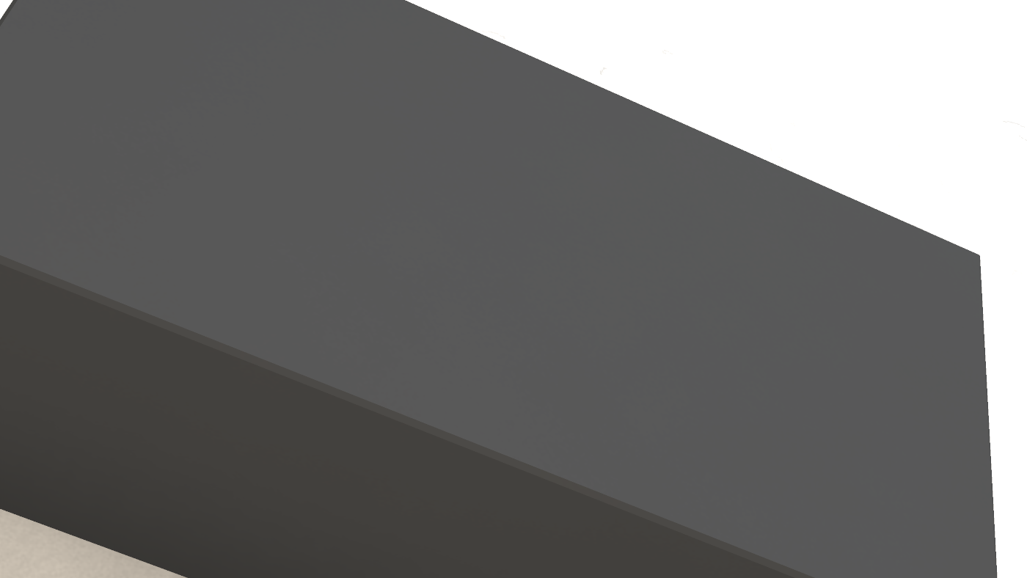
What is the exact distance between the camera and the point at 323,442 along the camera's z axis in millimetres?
238

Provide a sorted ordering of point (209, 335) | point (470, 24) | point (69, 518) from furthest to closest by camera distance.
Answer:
point (470, 24) → point (69, 518) → point (209, 335)

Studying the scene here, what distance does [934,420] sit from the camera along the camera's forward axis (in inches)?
10.85

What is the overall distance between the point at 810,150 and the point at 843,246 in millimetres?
127

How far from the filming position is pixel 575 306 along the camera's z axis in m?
0.259

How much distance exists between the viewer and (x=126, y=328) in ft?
0.743

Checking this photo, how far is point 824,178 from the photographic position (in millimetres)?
413

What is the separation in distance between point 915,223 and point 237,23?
21.4 centimetres

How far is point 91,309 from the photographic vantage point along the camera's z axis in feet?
0.738

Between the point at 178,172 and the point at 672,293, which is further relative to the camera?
the point at 672,293

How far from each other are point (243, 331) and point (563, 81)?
3.60 inches

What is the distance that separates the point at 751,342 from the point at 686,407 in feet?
0.072

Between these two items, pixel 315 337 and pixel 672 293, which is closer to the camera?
pixel 315 337

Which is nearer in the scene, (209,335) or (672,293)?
(209,335)

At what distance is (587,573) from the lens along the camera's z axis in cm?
25.1

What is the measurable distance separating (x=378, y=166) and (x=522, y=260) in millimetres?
28

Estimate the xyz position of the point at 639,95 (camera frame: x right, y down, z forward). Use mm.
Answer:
(32, -49, 404)

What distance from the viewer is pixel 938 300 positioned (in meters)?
0.297

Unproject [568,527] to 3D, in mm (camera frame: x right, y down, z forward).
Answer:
(8, 37, 243)

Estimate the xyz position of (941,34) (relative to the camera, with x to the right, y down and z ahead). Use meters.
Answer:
(0.130, -0.077, 0.480)

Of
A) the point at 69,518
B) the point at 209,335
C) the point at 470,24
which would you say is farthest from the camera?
the point at 470,24

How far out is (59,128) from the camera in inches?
9.42

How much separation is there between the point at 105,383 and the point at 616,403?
78 mm
